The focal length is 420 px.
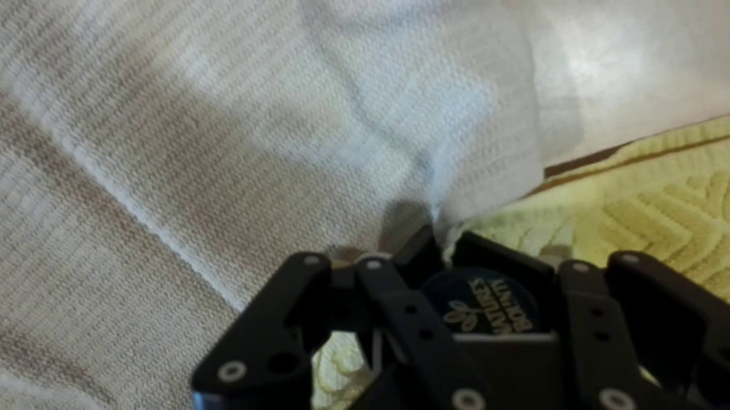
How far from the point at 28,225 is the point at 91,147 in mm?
47

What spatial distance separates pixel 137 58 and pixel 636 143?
223 mm

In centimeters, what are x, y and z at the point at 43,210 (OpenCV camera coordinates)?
(-14.4, 0.2, 18.6)

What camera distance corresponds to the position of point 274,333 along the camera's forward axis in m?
0.095

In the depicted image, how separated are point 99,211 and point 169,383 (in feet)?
0.289

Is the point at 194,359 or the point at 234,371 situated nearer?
the point at 234,371

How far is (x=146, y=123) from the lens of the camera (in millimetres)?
183

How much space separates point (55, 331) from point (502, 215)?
0.212 meters

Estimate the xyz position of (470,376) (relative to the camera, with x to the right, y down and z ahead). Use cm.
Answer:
(1.8, 3.0, 7.4)

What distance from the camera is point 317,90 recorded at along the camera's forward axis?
0.182 meters

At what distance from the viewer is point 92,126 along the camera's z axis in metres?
0.181

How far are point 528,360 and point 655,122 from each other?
15.4 cm

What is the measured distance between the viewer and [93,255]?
0.191 meters

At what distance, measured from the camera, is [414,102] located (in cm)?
16.6

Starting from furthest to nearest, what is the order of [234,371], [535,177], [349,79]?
[349,79], [535,177], [234,371]

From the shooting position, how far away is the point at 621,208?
0.637 feet

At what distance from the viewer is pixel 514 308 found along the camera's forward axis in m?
0.098

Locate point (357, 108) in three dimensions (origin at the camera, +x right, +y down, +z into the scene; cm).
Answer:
(-0.4, -4.2, 18.1)

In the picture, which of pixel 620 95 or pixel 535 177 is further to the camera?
pixel 620 95

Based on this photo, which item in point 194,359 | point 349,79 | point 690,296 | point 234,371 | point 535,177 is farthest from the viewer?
point 194,359

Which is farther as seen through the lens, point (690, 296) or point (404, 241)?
point (404, 241)

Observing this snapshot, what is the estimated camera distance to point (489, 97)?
0.148m

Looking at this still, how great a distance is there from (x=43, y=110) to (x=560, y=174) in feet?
0.755
